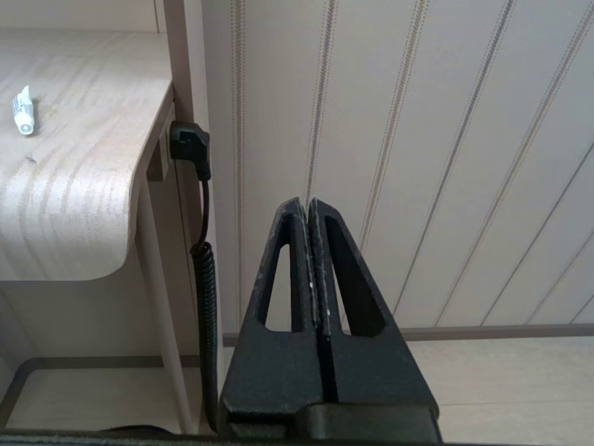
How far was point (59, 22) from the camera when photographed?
0.487 metres

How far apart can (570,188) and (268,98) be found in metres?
0.606

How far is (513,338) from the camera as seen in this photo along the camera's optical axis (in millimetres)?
1107

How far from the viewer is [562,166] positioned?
2.468 ft

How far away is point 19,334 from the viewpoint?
0.874 metres

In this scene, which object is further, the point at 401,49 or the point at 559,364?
the point at 559,364

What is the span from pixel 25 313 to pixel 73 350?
0.163m

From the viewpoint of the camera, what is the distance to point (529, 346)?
1.093m

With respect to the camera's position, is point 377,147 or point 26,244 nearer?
point 26,244

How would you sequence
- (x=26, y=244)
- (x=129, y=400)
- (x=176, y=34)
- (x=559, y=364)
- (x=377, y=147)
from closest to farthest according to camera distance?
(x=26, y=244) < (x=176, y=34) < (x=377, y=147) < (x=129, y=400) < (x=559, y=364)

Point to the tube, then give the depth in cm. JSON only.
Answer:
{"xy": [23, 112], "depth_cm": 28.8}

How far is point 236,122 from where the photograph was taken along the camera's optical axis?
62.7cm

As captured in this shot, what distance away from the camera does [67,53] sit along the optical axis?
423 mm

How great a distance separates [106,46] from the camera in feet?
1.471

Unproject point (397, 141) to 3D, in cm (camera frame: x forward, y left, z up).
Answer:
(68.1, -16.7, 13.7)

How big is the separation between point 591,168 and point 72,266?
0.867 metres

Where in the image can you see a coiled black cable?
[205,273]

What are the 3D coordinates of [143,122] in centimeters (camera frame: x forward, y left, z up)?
(31.1, 12.3, 8.0)

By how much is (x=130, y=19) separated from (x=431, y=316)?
36.27 inches
